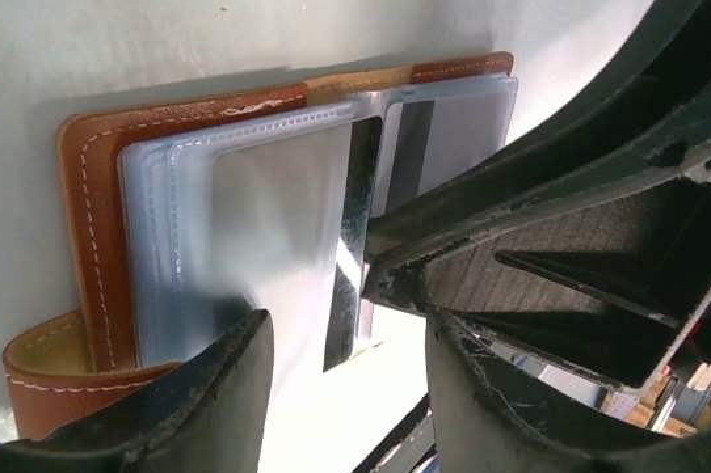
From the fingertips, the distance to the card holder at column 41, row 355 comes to 7.1 cm.
